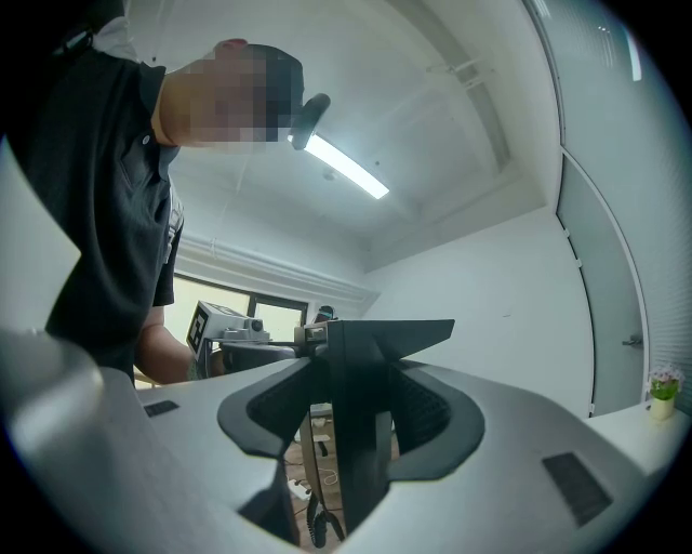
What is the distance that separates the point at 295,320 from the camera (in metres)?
2.602

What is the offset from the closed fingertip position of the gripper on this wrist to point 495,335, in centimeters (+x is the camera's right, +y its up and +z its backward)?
(156.1, -58.3, -120.8)

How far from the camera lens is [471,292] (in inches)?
65.23

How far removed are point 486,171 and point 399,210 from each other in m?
1.446

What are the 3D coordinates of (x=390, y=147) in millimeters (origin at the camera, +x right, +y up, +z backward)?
(548, 1636, -1744)

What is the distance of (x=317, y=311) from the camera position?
272.1cm

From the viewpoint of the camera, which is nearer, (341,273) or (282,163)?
(282,163)

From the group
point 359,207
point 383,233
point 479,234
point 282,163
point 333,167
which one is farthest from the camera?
point 383,233

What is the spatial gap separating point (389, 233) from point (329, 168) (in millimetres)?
1874

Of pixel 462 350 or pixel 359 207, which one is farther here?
pixel 359 207

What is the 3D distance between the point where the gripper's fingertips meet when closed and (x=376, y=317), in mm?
2780

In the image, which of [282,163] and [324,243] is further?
[324,243]

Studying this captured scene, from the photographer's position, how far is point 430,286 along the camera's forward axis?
6.983 feet

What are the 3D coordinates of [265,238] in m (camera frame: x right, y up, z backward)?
(-1.252, 0.561, -2.296)

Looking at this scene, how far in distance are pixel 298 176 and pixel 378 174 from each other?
117.7 cm

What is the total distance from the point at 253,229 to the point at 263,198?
603mm

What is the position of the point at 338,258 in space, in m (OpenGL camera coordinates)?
(-0.169, 0.328, -3.036)

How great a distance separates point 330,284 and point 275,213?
1.470 meters

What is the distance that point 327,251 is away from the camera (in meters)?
2.912

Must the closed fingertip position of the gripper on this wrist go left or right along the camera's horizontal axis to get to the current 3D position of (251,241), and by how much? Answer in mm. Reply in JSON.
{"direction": "left", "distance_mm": 1404}

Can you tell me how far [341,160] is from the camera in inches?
54.30

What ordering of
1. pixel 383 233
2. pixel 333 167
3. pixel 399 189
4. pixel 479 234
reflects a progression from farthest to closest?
pixel 383 233
pixel 399 189
pixel 479 234
pixel 333 167

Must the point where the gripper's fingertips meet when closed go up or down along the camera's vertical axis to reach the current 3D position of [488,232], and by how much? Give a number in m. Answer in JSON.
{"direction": "up", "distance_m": 0.595}

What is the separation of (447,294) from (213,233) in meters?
3.257

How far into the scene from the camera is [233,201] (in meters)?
2.082

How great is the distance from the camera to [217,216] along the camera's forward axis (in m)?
1.927

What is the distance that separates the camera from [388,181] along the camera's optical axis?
2220 millimetres
